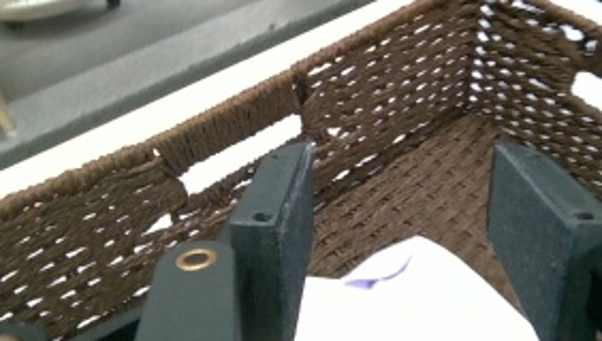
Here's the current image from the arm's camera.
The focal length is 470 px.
[request] Can you see whether the surface at <530, 222> or the surface at <103, 180> is farther from the camera? Reply in plain English.
[reply] Checking the surface at <530, 222> against the surface at <103, 180>, the farther from the camera turns out to be the surface at <103, 180>.
[request] Depth estimate for the pale cloth at <442, 322>, please. Answer in inches. A rough figure will do. Reply in plain English.
[reply] The range from the camera to the pale cloth at <442, 322> is 9 in.
[request] Report the point-to-point distance between the surface at <398, 165> and the surface at <470, 325>. Answer in inches. A rough figure will do. Reply in plain English.
[reply] The actual distance between the surface at <398, 165> and the surface at <470, 325> is close to 6 in.
